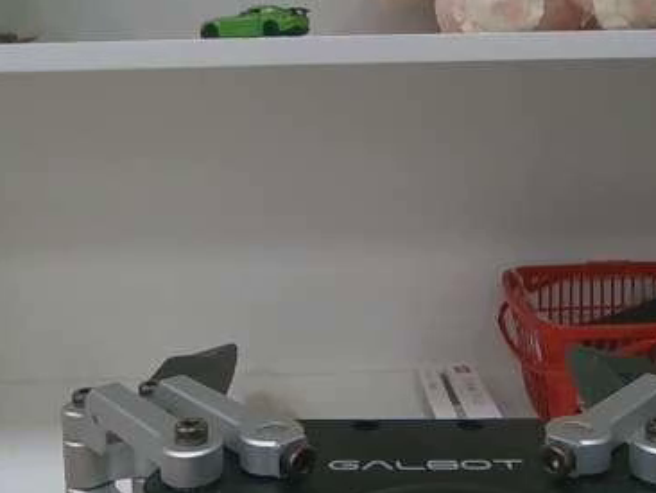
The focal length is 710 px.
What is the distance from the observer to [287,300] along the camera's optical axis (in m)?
0.75

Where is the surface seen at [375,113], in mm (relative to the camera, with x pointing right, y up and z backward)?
(48, 133, -698)

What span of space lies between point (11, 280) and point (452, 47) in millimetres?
536

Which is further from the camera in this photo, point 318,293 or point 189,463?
point 318,293

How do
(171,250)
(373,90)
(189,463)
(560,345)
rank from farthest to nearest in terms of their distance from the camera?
(171,250) > (373,90) > (560,345) > (189,463)

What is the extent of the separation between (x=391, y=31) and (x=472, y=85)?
0.317ft

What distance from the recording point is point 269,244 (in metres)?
0.74

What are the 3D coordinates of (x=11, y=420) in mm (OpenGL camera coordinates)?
(-302, -165, -703)

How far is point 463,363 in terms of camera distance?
763mm

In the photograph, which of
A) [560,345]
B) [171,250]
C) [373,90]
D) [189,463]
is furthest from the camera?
[171,250]

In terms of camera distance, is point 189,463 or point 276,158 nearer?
point 189,463

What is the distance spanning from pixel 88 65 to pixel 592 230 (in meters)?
0.52

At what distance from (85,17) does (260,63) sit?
0.32 m

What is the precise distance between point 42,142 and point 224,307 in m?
0.25

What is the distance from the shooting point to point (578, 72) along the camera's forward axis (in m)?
0.68

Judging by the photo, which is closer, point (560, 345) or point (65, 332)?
point (560, 345)

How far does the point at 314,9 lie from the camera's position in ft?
2.21

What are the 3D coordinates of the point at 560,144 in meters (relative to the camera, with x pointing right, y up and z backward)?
(0.236, 0.104, -0.701)

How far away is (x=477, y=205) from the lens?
719 millimetres

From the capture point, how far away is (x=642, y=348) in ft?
1.81

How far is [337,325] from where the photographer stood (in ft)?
2.48

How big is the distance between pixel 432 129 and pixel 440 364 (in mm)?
253

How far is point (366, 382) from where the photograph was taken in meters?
0.75
